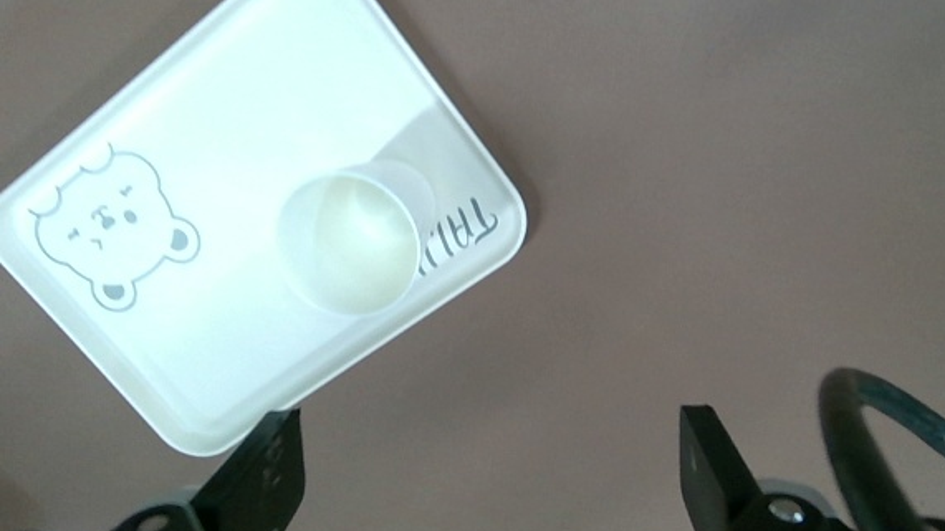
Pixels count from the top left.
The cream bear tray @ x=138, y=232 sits 0.357 m from the gripper's fingertips.
